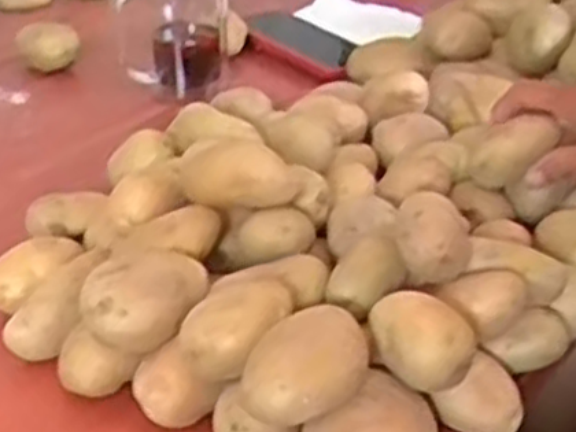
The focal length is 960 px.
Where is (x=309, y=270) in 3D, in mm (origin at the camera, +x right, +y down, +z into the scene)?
(12, 32, 564)

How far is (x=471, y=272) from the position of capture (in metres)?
0.570

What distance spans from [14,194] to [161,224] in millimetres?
202

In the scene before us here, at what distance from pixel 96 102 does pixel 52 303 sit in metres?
0.344

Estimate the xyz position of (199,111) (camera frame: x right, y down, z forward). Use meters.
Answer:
(-0.067, -0.078, 0.723)

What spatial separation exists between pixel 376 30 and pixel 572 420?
444mm

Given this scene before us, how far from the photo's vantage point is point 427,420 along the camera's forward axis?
0.497m

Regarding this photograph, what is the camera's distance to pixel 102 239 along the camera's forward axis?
2.154 ft

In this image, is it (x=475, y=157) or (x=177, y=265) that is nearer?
(x=177, y=265)

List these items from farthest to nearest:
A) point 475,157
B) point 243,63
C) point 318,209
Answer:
1. point 243,63
2. point 475,157
3. point 318,209

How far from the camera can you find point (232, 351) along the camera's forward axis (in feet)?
1.647

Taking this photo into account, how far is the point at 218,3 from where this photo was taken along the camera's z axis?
910mm

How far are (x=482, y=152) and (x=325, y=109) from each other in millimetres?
152

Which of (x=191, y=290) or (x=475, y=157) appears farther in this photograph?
(x=475, y=157)

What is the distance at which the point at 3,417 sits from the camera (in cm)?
56.6

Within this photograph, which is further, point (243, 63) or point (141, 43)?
point (243, 63)

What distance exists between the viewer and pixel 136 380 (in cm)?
53.9

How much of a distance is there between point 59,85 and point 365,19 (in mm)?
338

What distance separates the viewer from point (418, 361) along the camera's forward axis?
1.657ft

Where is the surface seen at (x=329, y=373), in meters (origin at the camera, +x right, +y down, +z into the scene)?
(0.021, 0.078, 0.473)

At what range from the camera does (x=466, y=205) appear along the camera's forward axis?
0.684 m

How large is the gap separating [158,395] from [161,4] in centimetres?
48.0

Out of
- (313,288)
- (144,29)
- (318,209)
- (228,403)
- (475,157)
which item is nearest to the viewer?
(228,403)
